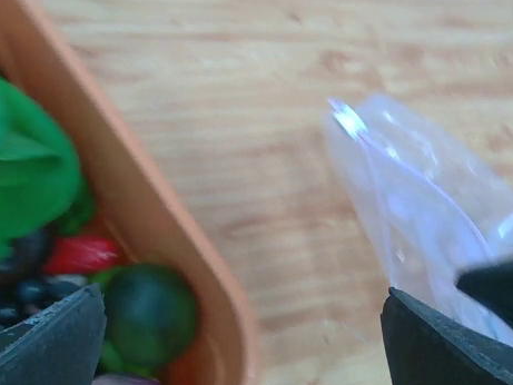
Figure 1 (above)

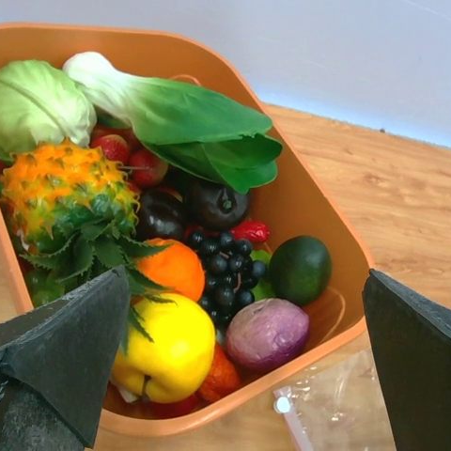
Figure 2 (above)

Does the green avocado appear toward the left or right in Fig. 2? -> right
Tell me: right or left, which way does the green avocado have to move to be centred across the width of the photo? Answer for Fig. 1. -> right
